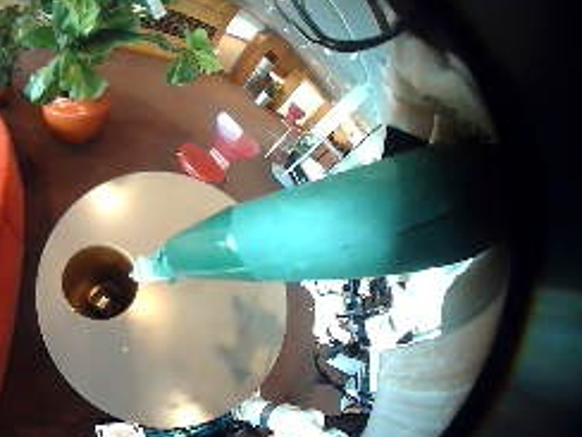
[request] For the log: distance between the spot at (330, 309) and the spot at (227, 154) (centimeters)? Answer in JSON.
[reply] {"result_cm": 142.6}
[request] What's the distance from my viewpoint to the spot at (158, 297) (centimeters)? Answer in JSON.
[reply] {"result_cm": 35.7}
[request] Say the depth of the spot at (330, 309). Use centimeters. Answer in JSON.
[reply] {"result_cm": 35.4}
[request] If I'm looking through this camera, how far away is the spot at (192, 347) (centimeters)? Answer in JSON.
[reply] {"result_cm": 37.1}
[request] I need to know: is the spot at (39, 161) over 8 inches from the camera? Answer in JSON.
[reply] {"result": true}
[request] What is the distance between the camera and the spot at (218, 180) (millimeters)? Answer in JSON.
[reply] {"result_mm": 1332}
